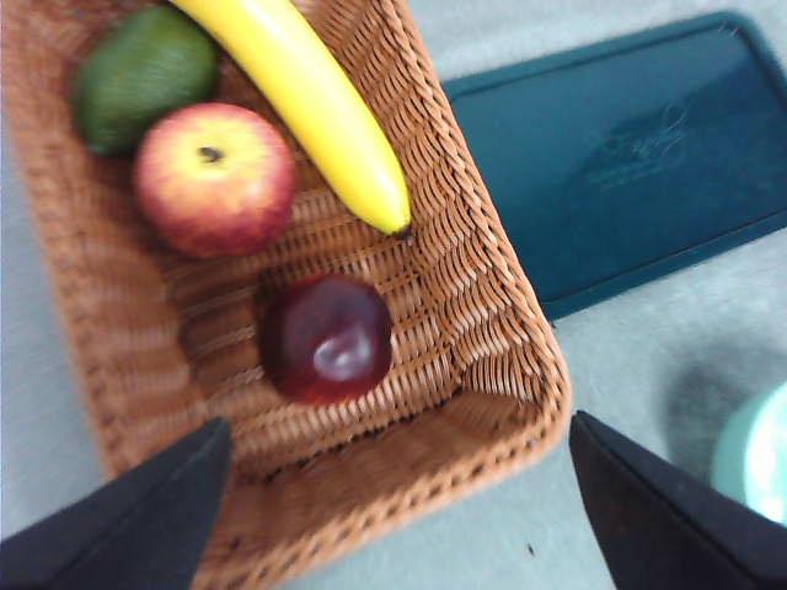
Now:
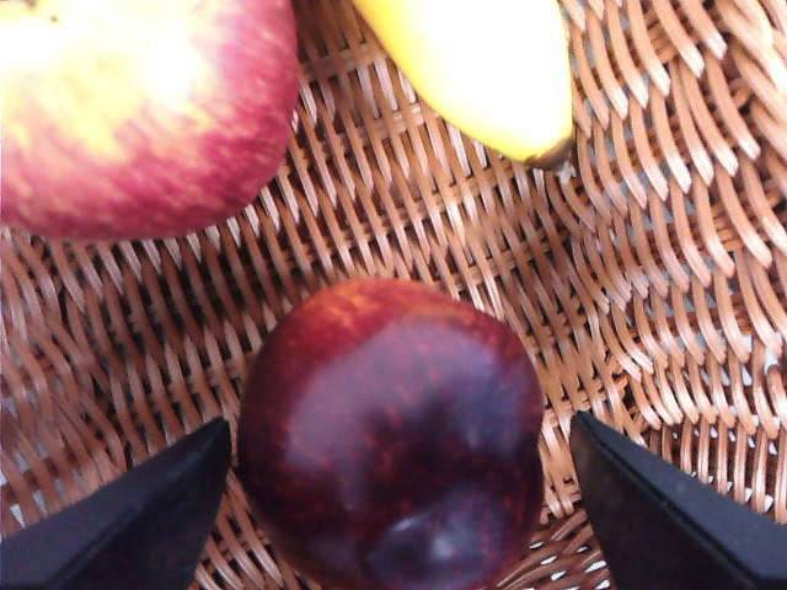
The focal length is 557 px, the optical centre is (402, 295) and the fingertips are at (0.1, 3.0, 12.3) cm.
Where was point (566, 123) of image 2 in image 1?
[407, 217]
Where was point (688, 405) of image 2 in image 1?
[474, 352]
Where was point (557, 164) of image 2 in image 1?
[406, 236]
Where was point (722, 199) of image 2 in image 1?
[467, 248]
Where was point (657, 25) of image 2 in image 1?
[438, 182]
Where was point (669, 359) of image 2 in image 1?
[464, 330]
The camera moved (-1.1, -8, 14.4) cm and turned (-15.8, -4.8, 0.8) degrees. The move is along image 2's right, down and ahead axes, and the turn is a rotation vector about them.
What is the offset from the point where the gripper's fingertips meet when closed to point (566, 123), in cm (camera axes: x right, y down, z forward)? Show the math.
Same point in image 1: (407, 217)
Lens distortion: small
Corrected for the turn = (407, 217) rotated by (15.8, 4.8, -0.8) degrees = (454, 48)
Parallax in x = 454 − 566 = -112 px
Pixels from centre = 454 − 402 = 52 px
Depth = (focal length × move right − pixels from centre × move ahead) / parallax = (557 × (-1.1) − 52 × 14.4) / (-112) = (-612.7 − 748.8) / (-112) = -1361.5 / (-112) = 12.2 cm
Right of the camera = (x − centre x) × depth / focal length = (566 − 402) × 12.2 / 557 = 3.6 cm
Down from the camera = (y − centre y) × depth / focal length = (123 − 295) × 12.2 / 557 = -3.8 cm
Offset = (right, down, depth) − fingertips = (3.6, -3.8, 12.2) − (0.1, 3.0, 12.3) = (3.5, -6.8, -0.1) cm
Between the fingers? no
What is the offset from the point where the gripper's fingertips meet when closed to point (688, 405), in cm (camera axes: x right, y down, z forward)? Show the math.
Same point in image 1: (474, 352)
Lens distortion: small
Corrected for the turn = (474, 352) rotated by (15.8, 4.8, -0.8) degrees = (523, 195)
Parallax in y = 195 − 405 = -210 px
Pixels from centre = 195 − 295 = -100 px
Depth = (focal length × move down − pixels from centre × move ahead) / parallax = (557 × (-8) − (-100) × 14.4) / (-210) = (-4456 − (-1440)) / (-210) = -3016 / (-210) = 14.4 cm
Right of the camera = (x − centre x) × depth / focal length = (688 − 402) × 14.4 / 557 = 7.4 cm
Down from the camera = (y − centre y) × depth / focal length = (405 − 295) × 14.4 / 557 = 2.8 cm
Offset = (right, down, depth) − fingertips = (7.4, 2.8, 14.4) − (0.1, 3.0, 12.3) = (7.3, -0.2, 2.1) cm
Between the fingers? no
